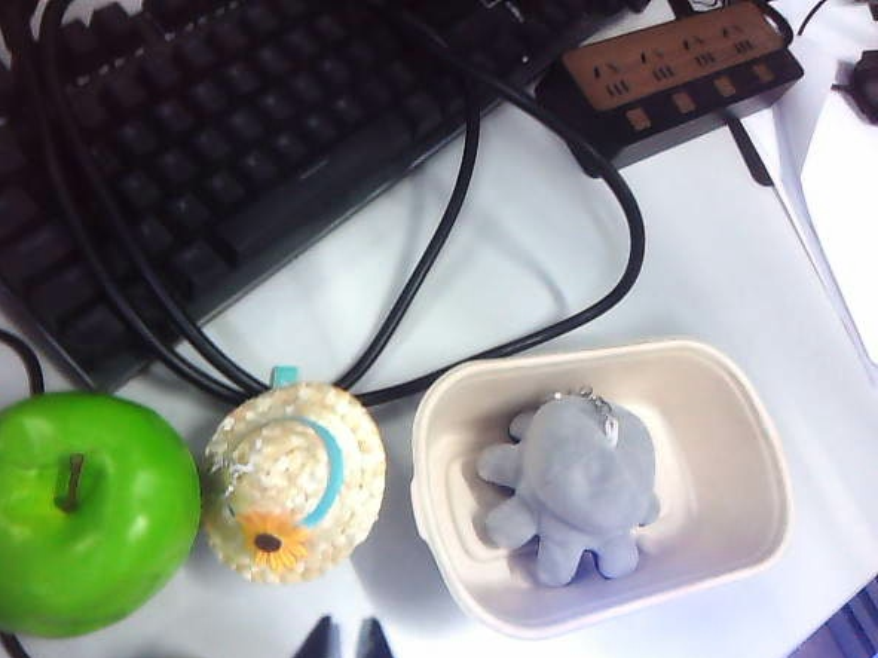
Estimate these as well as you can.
If the gripper is at the image centre, which way, left or right, must it move in the image to get away from the woven straw hat?
Right

Does moving the woven straw hat to the image centre require increasing its x-coordinate?
Yes

